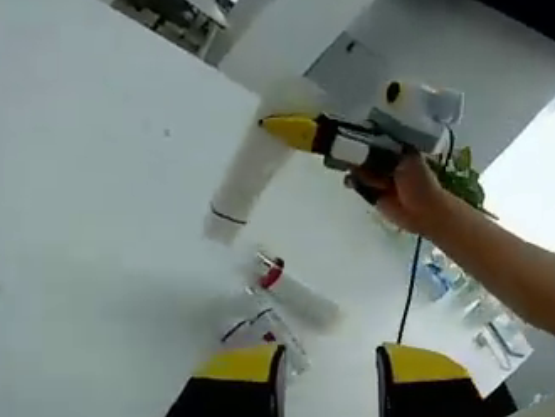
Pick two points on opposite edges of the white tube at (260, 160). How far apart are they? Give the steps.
True span: about 4.2 cm
Edge pixels: (239, 146), (277, 171)
Apparent span = sqrt((277 - 239)^2 + (171 - 146)^2) = 45 px
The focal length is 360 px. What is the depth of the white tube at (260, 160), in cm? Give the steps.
Depth = focal length * true span / apparent span = 360 * 4.2 / 45 = 33.6 cm
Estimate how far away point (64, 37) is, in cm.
51.1
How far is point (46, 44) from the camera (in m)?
0.446
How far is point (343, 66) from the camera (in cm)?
364.6
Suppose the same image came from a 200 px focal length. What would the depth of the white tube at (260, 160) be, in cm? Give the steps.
Depth = focal length * true span / apparent span = 200 * 4.2 / 45 = 18.7 cm
